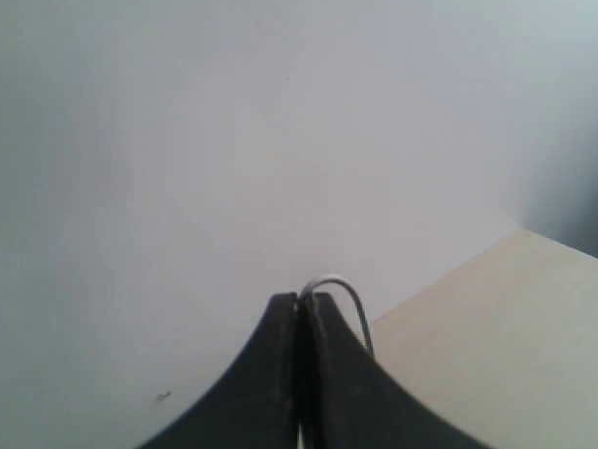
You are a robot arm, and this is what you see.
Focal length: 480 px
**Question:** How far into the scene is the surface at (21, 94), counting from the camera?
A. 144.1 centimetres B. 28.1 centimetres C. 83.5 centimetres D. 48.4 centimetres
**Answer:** D

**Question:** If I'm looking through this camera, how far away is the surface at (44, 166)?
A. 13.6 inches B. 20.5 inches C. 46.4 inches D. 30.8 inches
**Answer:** B

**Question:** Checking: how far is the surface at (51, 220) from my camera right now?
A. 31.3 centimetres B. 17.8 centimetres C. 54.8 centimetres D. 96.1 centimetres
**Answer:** C

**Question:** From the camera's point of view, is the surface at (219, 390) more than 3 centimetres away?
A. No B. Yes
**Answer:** B

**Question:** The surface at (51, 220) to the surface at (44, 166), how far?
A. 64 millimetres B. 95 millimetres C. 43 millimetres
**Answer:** A

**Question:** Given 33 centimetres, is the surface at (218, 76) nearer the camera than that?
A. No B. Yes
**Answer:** A

